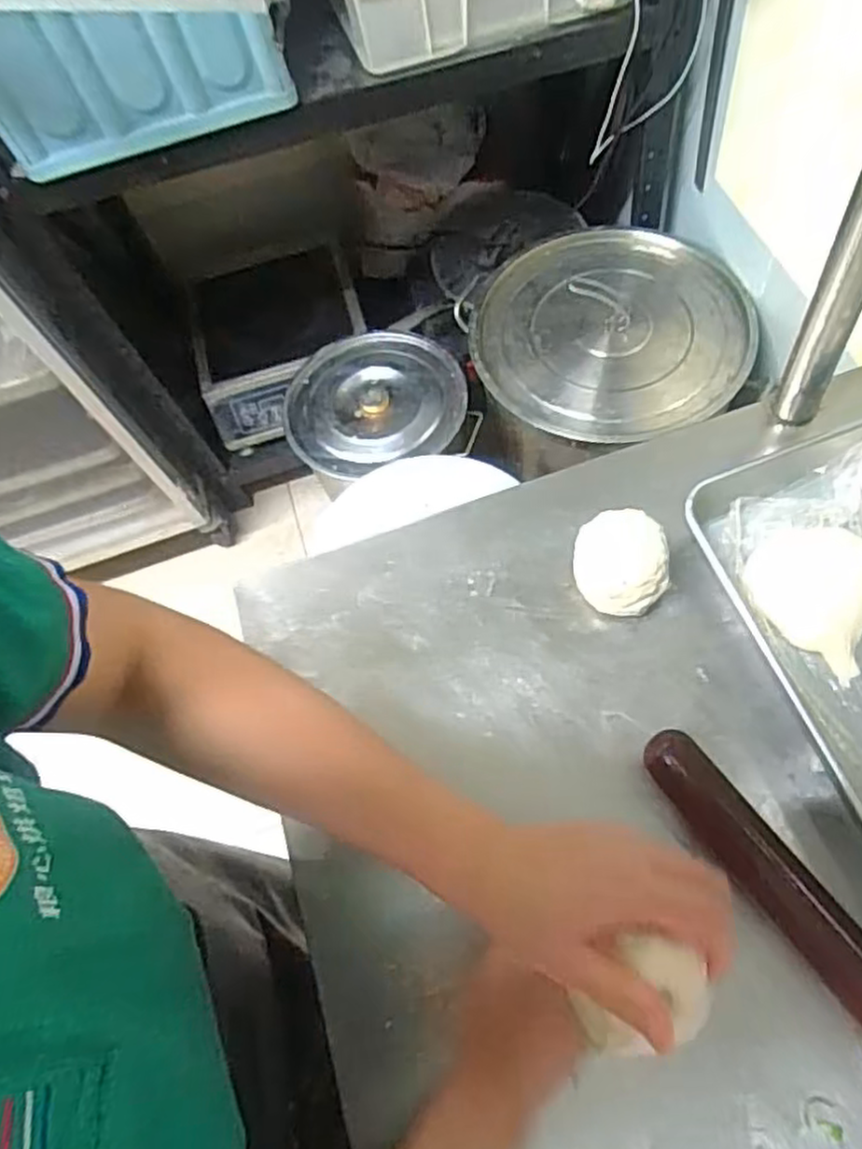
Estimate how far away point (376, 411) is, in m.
1.246
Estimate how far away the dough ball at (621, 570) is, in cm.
56.8
